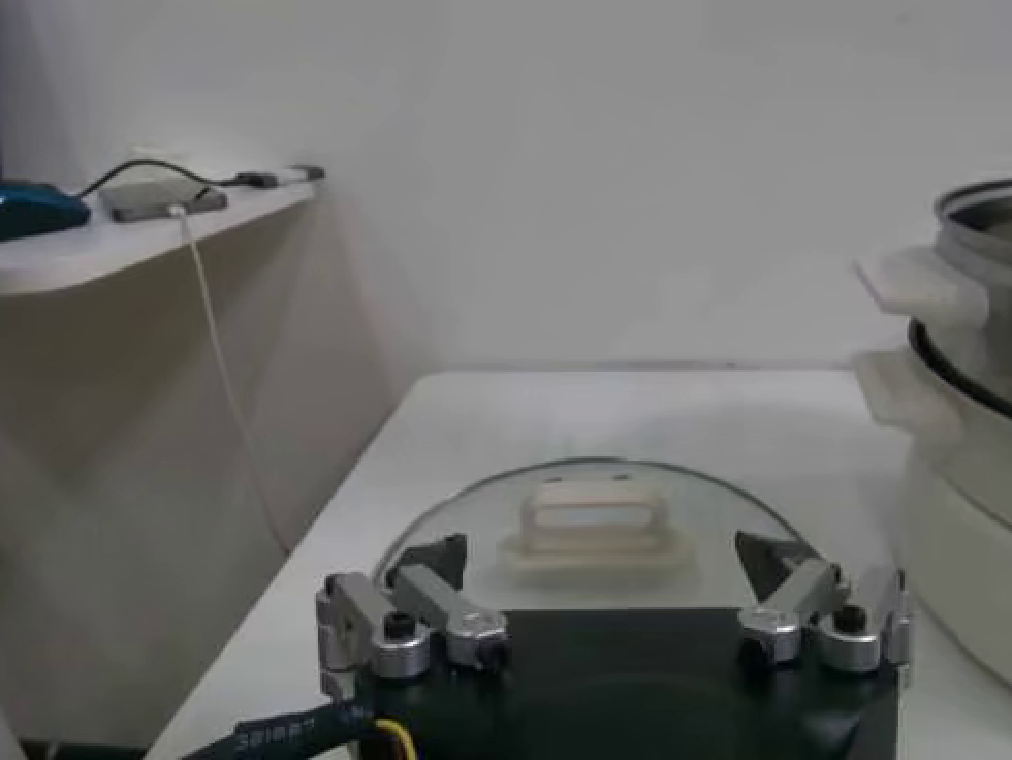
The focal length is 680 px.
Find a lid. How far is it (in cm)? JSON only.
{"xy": [595, 533], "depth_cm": 40.7}
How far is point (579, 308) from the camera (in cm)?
71.1
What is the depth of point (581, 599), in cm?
41.3
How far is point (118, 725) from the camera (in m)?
1.08
